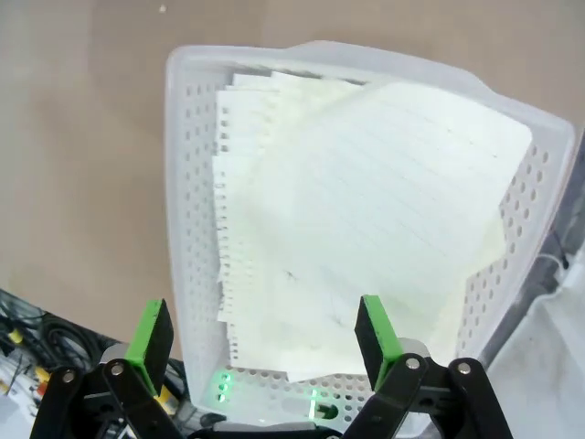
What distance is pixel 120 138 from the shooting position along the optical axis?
239 mm

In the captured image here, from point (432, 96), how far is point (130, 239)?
27.3cm

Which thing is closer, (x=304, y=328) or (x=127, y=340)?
(x=304, y=328)

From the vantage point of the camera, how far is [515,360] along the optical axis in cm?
120.0

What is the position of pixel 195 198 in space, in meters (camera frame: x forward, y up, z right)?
(0.195, 0.017, -0.059)

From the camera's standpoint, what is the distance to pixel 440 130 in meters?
0.193

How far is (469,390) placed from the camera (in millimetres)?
84

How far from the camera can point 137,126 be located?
233mm

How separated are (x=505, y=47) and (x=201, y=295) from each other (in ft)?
0.933

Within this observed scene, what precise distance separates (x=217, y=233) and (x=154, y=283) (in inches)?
4.46

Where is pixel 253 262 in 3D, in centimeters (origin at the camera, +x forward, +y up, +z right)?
(24.8, -2.6, -3.0)

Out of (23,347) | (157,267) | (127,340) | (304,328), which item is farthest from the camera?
(23,347)

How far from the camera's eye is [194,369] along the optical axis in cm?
24.7

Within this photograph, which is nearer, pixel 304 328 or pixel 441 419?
pixel 441 419

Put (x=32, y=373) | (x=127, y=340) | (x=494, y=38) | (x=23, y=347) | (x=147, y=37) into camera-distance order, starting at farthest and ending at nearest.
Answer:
(x=32, y=373) → (x=23, y=347) → (x=127, y=340) → (x=147, y=37) → (x=494, y=38)

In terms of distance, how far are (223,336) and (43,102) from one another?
285 mm

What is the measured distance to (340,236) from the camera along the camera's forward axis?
23.0 centimetres

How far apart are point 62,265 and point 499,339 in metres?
1.725

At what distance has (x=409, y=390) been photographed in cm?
8.6

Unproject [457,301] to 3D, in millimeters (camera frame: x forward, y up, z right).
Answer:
(224, -55, 123)

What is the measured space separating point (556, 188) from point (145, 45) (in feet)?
0.931

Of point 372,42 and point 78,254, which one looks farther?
point 78,254

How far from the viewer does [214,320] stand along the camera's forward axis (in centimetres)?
27.2
